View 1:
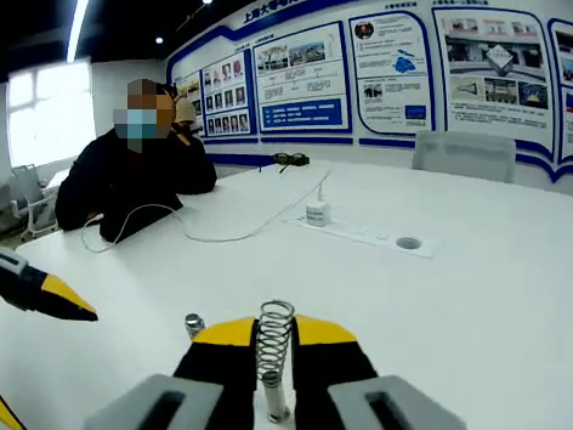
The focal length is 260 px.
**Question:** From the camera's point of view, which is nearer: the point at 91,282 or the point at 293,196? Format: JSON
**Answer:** {"result": "point at 91,282"}

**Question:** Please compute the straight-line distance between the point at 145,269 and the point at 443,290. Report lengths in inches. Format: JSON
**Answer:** {"result_in": 16.4}

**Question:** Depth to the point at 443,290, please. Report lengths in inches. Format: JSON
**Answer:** {"result_in": 10.1}

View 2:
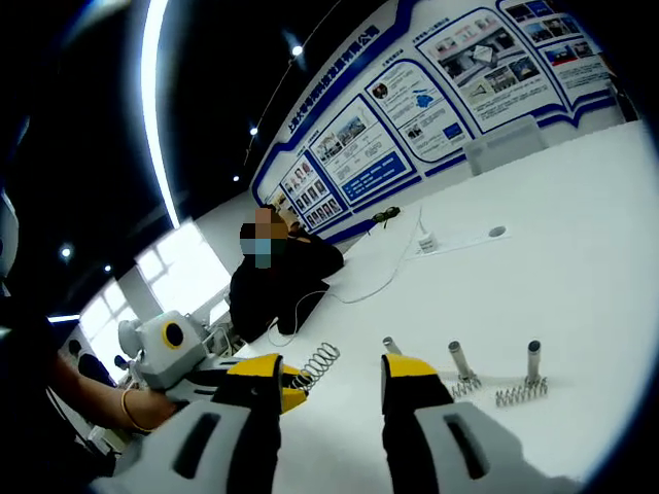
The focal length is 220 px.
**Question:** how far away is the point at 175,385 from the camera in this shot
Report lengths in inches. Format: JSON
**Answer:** {"result_in": 5.1}

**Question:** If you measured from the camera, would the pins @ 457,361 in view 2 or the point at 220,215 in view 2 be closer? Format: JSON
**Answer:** {"result": "pins @ 457,361 in view 2"}

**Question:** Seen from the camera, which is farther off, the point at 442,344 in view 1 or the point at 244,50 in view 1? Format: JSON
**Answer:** {"result": "point at 244,50 in view 1"}

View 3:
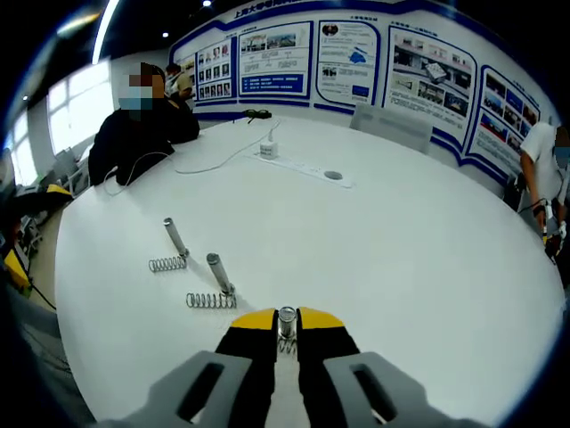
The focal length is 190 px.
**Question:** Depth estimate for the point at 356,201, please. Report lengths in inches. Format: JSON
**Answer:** {"result_in": 12.8}

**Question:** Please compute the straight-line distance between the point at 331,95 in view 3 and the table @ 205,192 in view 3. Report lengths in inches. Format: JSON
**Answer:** {"result_in": 80.6}

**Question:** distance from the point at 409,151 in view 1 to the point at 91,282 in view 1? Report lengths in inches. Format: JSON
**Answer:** {"result_in": 85.3}

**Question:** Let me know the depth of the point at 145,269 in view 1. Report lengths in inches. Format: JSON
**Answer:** {"result_in": 13.7}

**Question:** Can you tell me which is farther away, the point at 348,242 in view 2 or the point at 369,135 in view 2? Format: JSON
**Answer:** {"result": "point at 348,242 in view 2"}

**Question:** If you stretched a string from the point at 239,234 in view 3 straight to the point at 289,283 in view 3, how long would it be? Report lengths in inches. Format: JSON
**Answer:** {"result_in": 3.9}

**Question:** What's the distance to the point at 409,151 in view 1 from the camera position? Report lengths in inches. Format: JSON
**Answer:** {"result_in": 74.7}

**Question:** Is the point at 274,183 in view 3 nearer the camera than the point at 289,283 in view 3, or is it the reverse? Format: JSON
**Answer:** {"result": "point at 289,283 in view 3"}

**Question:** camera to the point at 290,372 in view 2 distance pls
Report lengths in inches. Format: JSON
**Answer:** {"result_in": 6.3}

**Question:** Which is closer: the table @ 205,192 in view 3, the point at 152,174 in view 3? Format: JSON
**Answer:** {"result": "table @ 205,192 in view 3"}

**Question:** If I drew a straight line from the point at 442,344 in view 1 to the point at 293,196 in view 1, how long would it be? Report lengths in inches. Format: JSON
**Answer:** {"result_in": 20.2}

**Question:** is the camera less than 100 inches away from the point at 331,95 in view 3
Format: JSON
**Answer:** {"result": true}

